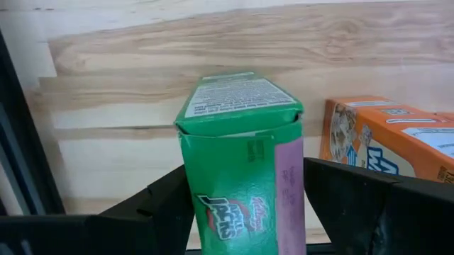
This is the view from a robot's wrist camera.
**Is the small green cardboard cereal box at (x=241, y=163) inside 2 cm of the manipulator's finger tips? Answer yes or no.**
no

